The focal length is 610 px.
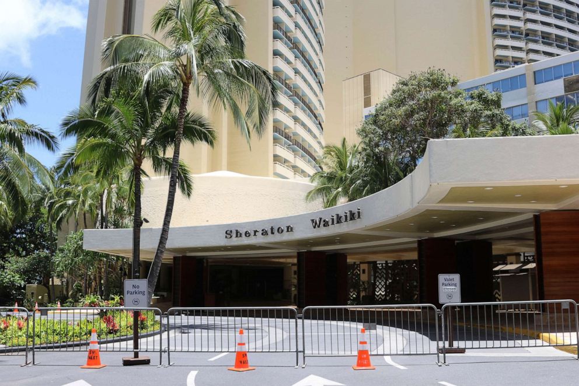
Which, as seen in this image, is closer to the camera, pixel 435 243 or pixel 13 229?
pixel 435 243

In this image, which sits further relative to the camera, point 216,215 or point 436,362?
point 216,215

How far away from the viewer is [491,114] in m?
38.7

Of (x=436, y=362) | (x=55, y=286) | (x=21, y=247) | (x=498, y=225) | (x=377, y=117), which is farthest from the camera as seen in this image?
(x=21, y=247)

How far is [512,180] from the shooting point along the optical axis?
47.6ft

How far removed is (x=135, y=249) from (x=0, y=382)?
479 inches

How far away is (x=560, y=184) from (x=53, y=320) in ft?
44.8

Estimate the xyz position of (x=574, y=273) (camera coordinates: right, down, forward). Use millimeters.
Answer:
(8860, 2490, 18875)

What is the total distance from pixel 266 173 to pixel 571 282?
4705 cm

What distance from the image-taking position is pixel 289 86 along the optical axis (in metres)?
73.9

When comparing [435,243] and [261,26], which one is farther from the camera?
[261,26]

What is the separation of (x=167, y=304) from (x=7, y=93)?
73.2 ft

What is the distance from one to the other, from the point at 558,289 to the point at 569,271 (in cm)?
67

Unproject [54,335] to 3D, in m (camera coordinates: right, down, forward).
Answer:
(-6.83, 4.14, 17.62)

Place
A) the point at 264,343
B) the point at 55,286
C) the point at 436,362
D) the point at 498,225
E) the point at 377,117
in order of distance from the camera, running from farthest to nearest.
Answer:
the point at 55,286
the point at 377,117
the point at 498,225
the point at 264,343
the point at 436,362

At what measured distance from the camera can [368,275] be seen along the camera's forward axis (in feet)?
132

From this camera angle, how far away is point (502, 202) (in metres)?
18.3

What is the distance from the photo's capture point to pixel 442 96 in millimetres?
38031

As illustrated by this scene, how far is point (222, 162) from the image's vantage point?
64.2 meters

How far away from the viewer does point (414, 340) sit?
18.0 m

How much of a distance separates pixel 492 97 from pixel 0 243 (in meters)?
47.5

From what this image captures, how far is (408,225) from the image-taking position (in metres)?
23.1

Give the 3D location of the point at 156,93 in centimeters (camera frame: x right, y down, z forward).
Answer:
(-511, -382, 2322)
